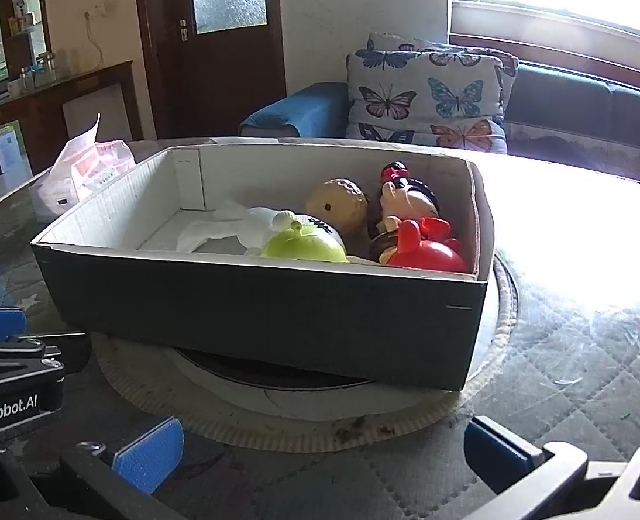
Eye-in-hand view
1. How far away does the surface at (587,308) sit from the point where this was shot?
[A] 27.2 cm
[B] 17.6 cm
A
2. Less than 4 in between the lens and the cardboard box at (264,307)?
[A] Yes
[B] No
B
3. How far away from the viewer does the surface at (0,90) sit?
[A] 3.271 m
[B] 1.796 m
A
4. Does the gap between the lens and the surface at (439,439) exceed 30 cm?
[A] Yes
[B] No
B
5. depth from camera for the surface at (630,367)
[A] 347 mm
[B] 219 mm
B
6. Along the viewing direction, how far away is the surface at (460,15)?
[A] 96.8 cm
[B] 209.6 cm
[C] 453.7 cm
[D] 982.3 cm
B
